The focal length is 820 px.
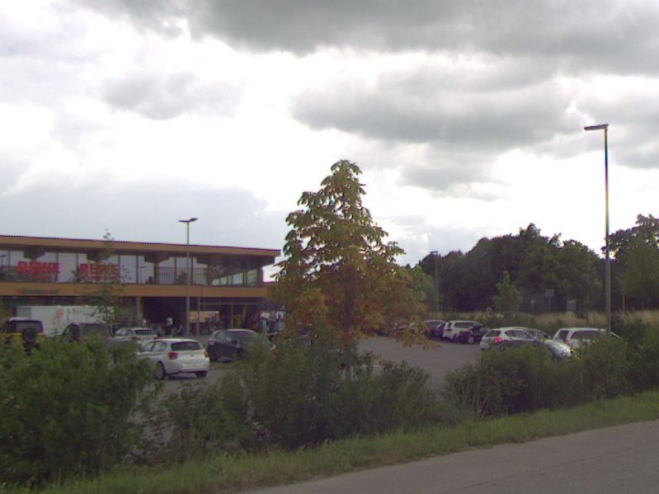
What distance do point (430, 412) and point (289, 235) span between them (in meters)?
4.41

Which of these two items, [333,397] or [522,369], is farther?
[522,369]

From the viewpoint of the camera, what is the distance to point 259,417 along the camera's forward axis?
1254 centimetres

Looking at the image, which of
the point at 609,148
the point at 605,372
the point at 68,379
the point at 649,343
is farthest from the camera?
the point at 609,148

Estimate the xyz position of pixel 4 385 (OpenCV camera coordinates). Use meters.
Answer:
(-4.13, 1.72, 10.93)

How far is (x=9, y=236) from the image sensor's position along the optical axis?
227 ft

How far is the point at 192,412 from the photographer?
10.6 meters

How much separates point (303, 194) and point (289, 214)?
1253 millimetres

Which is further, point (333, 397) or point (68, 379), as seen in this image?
point (333, 397)

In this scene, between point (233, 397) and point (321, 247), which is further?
point (321, 247)

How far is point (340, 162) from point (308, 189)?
1.22 meters

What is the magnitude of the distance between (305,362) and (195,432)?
2050 mm

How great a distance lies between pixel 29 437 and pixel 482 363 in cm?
883

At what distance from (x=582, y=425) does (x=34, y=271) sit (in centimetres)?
6823

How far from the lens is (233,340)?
38.9 metres

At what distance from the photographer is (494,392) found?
1542 cm

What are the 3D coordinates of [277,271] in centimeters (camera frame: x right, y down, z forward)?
(-98, 47, 1622)

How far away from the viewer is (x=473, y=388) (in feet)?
53.1

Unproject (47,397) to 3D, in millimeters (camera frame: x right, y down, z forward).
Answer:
(-3150, 1637, 9557)

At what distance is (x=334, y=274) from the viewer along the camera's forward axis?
15579 mm

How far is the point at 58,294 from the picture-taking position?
64717mm

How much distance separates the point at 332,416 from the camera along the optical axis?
38.9 ft

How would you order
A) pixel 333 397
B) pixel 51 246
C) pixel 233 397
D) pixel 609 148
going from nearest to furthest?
pixel 333 397
pixel 233 397
pixel 609 148
pixel 51 246
